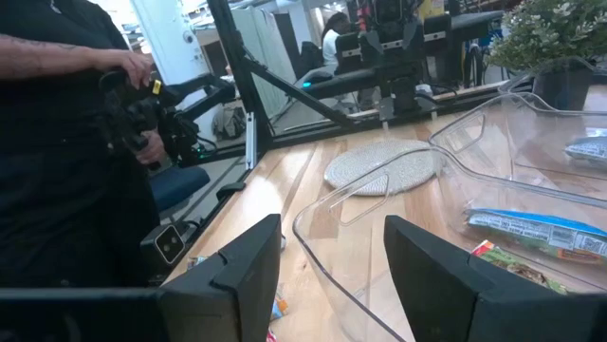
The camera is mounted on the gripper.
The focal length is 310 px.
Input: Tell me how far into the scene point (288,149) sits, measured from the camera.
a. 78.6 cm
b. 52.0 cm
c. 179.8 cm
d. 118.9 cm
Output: a.
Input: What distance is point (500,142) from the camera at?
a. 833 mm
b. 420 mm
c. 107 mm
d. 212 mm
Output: b.
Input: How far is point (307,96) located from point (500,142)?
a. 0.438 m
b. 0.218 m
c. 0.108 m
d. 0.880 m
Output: a.
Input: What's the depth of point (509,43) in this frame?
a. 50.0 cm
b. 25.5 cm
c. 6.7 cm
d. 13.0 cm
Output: a.
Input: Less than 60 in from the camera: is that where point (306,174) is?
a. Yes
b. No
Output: a.
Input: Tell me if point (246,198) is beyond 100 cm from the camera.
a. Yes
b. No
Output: b.
